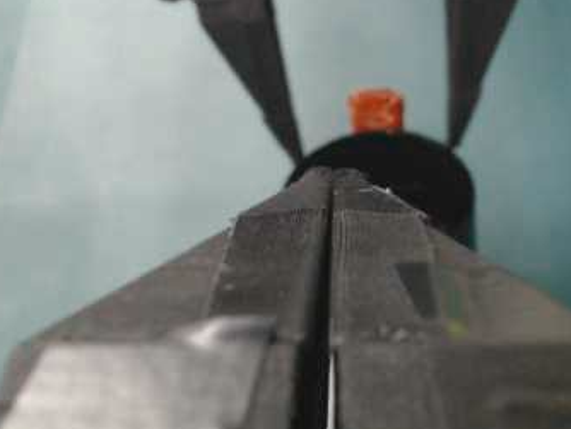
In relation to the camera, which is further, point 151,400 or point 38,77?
point 38,77

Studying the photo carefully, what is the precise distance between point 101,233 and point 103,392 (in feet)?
1.419

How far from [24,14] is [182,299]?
1.884 feet

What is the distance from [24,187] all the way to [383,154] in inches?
7.61

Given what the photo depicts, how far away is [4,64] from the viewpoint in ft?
1.939

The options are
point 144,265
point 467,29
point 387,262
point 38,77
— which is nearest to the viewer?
point 387,262

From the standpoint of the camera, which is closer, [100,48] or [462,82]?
[462,82]

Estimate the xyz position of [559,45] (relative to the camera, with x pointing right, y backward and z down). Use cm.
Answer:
(13.9, -53.4, -8.6)

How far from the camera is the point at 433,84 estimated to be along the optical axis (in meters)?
0.527

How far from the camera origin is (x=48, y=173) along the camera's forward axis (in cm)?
52.3

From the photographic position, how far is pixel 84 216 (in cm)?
50.0

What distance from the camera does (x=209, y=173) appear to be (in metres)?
0.506

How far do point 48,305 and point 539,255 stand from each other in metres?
0.208

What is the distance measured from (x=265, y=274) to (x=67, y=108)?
1.596 ft

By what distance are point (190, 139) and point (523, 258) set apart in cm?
17.6

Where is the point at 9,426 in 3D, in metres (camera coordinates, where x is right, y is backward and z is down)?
(-0.015, -0.061, 0.012)

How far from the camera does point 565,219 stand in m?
0.452

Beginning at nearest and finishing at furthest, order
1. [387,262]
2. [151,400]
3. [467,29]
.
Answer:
1. [151,400]
2. [387,262]
3. [467,29]

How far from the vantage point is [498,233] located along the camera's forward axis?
45.3 centimetres

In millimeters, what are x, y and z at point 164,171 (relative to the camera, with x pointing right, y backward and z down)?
(-56, -512, -20)

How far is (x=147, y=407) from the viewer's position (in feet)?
0.203

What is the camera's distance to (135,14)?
1.987 feet

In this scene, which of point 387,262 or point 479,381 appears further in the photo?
point 387,262
